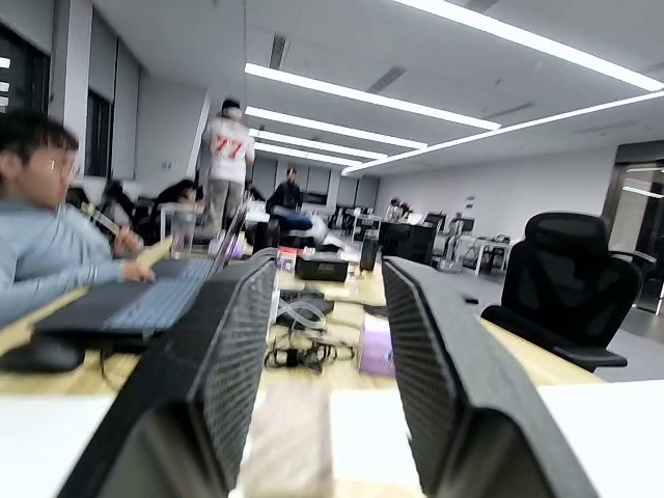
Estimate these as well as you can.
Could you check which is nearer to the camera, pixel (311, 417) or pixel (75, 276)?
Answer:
pixel (311, 417)
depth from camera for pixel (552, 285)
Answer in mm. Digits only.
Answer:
1235
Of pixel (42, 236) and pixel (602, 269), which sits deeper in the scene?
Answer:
pixel (602, 269)
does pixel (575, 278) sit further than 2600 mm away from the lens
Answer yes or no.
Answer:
no
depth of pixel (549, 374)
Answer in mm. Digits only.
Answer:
672
